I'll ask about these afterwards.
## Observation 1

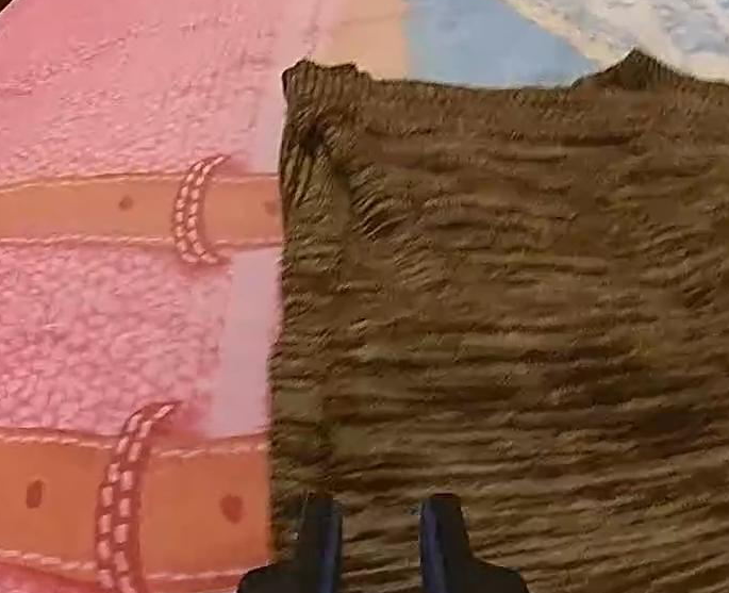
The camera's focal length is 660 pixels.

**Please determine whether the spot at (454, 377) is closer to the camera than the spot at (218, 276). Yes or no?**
yes

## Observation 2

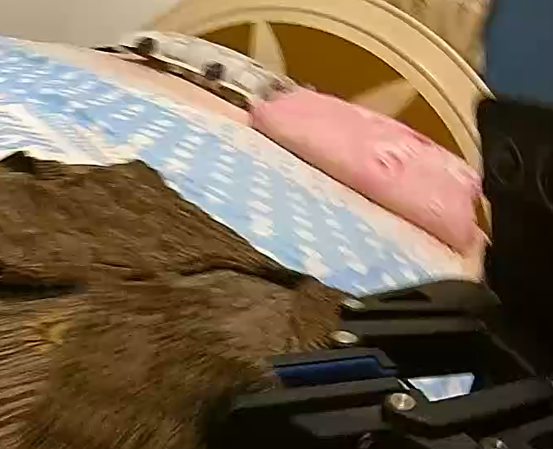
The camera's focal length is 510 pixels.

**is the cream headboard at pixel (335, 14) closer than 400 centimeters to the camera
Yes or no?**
yes

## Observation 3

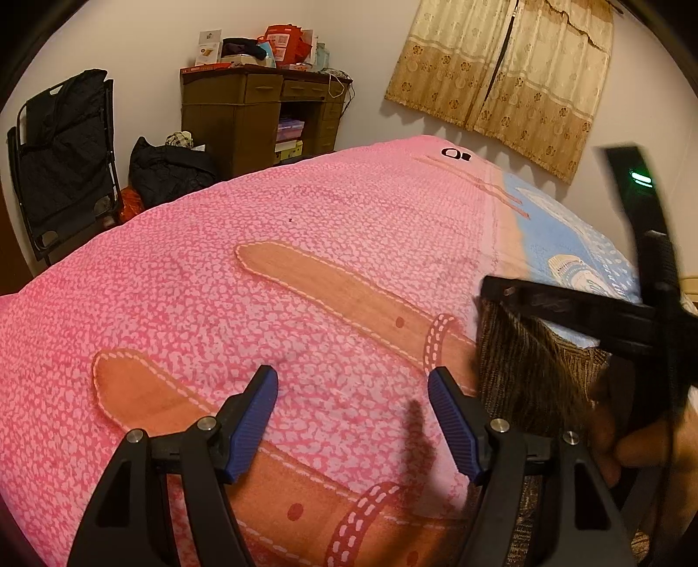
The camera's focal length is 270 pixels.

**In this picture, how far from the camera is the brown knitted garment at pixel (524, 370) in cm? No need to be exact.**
15

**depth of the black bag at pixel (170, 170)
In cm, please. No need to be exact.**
102

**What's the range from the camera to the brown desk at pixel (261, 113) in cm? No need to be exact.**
110

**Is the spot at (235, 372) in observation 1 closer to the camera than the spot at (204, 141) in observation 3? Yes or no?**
yes

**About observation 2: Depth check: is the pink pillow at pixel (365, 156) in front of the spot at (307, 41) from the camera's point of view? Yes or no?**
yes

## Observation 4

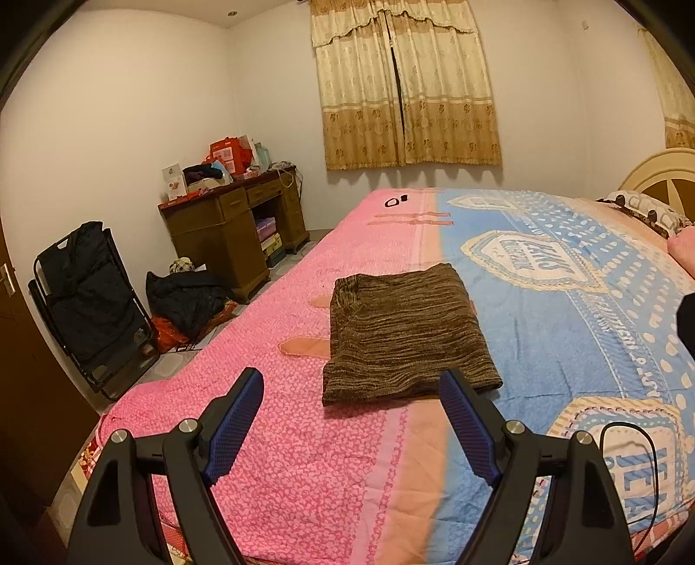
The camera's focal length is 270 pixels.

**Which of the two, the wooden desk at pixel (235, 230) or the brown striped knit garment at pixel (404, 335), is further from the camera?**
wooden desk

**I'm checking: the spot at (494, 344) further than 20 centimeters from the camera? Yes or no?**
yes

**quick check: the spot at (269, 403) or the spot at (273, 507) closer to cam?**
spot at (273, 507)

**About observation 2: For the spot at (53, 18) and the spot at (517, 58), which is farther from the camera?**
spot at (53, 18)

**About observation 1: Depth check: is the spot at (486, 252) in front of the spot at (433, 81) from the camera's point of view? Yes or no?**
yes

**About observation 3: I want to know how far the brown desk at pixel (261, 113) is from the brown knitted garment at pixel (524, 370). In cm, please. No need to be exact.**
152

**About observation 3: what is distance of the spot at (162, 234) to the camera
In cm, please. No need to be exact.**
17

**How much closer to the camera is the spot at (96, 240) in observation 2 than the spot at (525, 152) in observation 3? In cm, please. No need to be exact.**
101

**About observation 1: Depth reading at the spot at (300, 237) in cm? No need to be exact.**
21

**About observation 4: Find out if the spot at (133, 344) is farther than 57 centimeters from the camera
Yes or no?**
yes

